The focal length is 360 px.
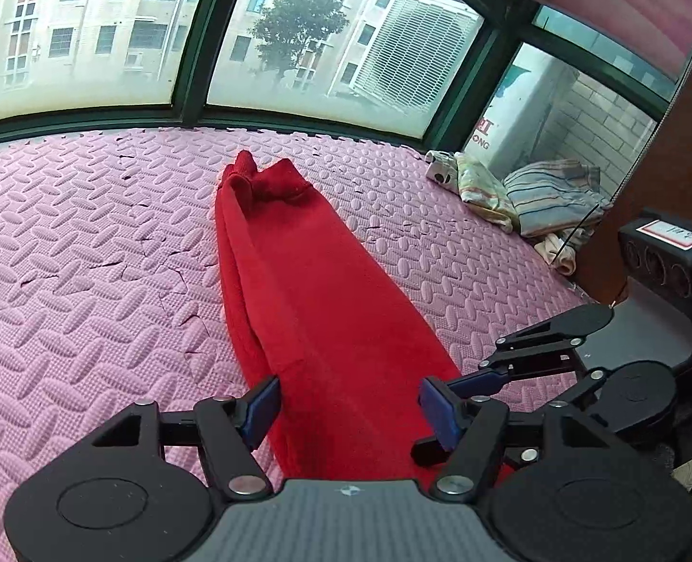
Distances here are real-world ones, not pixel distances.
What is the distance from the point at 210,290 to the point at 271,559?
227mm

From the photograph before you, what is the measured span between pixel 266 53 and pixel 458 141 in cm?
54.3

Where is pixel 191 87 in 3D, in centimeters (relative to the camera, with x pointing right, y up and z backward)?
(-22.8, 28.9, -43.6)

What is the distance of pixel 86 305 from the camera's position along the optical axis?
191 mm

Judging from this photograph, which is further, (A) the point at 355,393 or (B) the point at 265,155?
(B) the point at 265,155

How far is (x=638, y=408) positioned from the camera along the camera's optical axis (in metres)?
0.109

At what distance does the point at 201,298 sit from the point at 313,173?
28.4 centimetres

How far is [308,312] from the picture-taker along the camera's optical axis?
242 millimetres

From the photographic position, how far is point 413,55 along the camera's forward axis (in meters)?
0.648

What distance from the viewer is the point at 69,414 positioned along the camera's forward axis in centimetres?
13.8

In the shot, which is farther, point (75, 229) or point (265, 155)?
point (265, 155)

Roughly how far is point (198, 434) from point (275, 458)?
3.29 inches

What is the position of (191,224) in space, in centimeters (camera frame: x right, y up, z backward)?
(-13.7, 5.1, -29.3)

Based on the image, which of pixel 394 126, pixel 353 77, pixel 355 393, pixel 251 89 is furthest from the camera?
pixel 394 126

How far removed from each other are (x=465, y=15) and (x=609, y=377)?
0.821 meters

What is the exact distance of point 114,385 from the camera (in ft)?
0.537

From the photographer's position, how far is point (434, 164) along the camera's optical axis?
609 mm

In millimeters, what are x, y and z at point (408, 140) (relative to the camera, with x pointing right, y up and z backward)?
(148, 337, -799)

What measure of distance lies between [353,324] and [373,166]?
40.2 centimetres

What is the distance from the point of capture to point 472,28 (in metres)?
0.650

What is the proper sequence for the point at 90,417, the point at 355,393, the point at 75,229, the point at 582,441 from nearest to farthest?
the point at 582,441 < the point at 90,417 < the point at 355,393 < the point at 75,229

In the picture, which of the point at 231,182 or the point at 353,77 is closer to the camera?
the point at 231,182

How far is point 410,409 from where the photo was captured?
0.668ft
